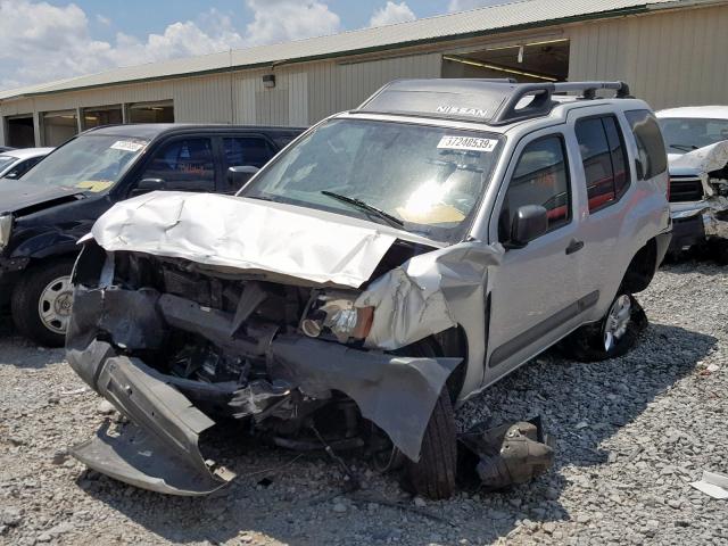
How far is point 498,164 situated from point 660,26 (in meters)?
10.6

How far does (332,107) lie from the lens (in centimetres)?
1862

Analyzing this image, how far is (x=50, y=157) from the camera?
23.0 ft

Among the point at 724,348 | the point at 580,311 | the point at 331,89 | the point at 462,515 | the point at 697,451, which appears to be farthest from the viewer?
the point at 331,89

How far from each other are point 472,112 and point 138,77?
25.1 m

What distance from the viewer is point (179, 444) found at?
9.93 ft

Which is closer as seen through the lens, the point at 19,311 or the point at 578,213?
the point at 578,213

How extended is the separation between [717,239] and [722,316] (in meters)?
2.64

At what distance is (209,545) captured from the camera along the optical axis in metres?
3.03

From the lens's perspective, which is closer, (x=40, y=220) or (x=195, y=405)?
(x=195, y=405)

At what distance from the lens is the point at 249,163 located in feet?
23.2

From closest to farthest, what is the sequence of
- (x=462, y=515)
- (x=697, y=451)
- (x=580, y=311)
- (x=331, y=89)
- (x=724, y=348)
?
(x=462, y=515), (x=697, y=451), (x=580, y=311), (x=724, y=348), (x=331, y=89)

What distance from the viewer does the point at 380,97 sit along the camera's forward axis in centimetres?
489

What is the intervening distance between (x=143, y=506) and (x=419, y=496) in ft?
4.41

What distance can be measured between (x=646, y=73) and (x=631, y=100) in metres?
8.09

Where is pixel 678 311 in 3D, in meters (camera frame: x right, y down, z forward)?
(3.25, 0.39, 7.09)

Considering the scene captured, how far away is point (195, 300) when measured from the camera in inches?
146

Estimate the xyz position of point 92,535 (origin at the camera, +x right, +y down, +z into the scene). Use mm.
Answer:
(-1216, 1175, 3076)

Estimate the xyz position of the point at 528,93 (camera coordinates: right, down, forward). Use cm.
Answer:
(107, -117, 447)

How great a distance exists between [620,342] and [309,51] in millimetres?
16613

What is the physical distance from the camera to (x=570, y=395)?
191 inches

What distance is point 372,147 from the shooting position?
4.39 metres
